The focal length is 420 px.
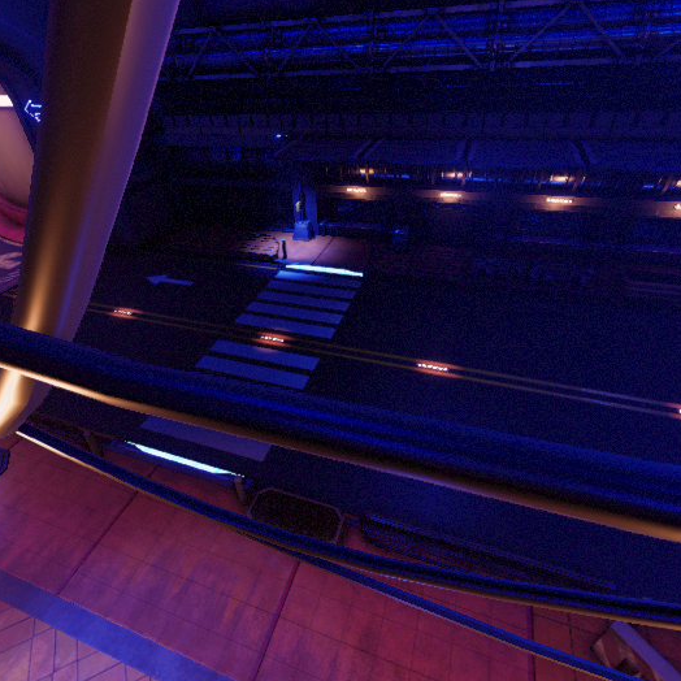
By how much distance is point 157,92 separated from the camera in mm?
23640

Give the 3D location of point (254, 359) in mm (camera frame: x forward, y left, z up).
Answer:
(16204, 3424, -718)

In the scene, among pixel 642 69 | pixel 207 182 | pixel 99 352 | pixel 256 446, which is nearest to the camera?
pixel 99 352

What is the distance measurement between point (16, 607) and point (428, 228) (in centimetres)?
2259

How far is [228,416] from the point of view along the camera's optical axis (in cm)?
69

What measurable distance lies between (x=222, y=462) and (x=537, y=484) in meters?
12.9

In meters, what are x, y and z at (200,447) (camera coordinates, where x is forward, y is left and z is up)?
(12.85, 4.37, -3.32)

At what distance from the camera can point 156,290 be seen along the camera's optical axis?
68.4 ft

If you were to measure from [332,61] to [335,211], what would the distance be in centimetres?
789

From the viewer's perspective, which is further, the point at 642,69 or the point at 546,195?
the point at 546,195

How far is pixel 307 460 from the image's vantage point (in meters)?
12.4

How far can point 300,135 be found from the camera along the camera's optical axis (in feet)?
71.7

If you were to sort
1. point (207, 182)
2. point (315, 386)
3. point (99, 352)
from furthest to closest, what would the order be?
point (207, 182)
point (315, 386)
point (99, 352)

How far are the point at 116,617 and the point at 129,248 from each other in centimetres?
2131

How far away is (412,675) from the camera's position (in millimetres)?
8252

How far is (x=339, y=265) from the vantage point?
21876mm

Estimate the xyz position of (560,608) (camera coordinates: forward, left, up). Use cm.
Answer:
(162, -81, -99)

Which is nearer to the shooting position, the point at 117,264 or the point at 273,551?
the point at 273,551

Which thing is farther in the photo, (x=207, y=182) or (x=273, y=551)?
(x=207, y=182)

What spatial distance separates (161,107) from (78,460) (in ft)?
88.7

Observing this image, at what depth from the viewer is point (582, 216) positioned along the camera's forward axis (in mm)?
21101

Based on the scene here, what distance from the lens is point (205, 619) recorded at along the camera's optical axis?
899 centimetres

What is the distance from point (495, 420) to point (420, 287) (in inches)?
333
